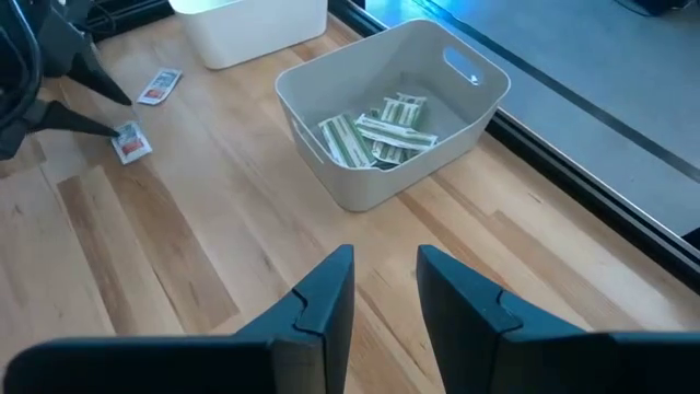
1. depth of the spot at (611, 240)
34 cm.
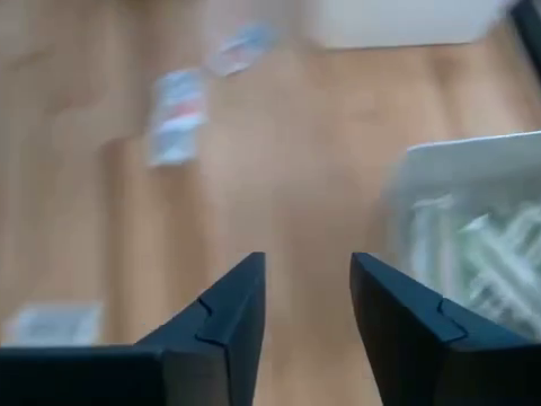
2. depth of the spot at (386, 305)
8 cm.
